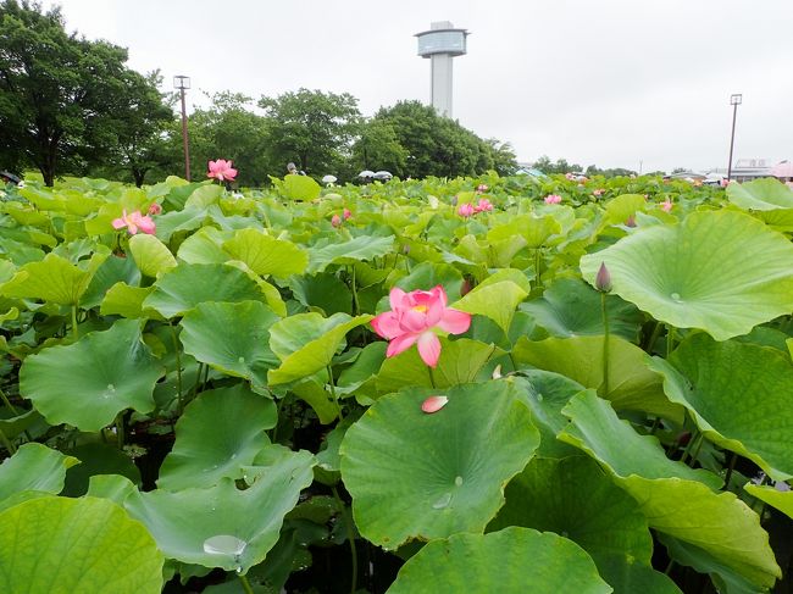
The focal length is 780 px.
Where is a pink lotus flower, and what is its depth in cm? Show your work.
Position in the image: (419, 322)
Opposite edges: (372, 327), (470, 317)
Apparent size = √((470 − 372)² + (327 − 317)²) = 99 px
True size ≈ 22.1 cm
Distance = focal length × true size / apparent size = 780 × 22.1 / 99 = 174.1 cm
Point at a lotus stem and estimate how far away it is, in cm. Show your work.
Position in the image: (605, 344)
Opposite edges: (604, 293), (606, 397)
Apparent size = √((606 − 604)² + (397 − 293)²) = 104 px
True size ≈ 23.5 cm
Distance = focal length × true size / apparent size = 780 × 23.5 / 104 = 176.2 cm
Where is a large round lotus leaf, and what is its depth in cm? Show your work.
Position in the image: (216, 512)
Opposite edges: (89, 493), (294, 505)
Apparent size = √((294 − 89)² + (505 − 493)²) = 205 px
True size ≈ 45.9 cm
Distance = focal length × true size / apparent size = 780 × 45.9 / 205 = 174.6 cm
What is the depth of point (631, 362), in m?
1.776
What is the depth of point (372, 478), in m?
1.748
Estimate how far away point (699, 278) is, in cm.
181.5
